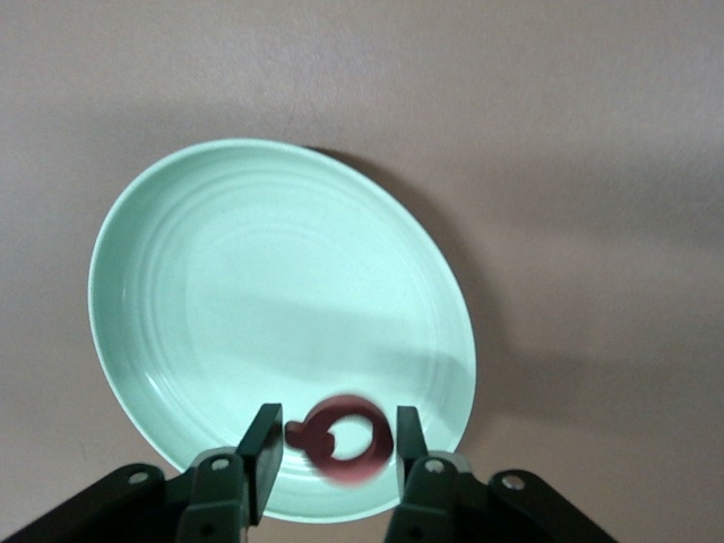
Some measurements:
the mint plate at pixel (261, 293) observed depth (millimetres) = 226
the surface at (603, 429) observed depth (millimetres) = 208
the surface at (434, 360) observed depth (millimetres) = 204
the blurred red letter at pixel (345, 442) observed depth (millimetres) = 234
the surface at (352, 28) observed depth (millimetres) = 183
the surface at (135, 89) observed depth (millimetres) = 216
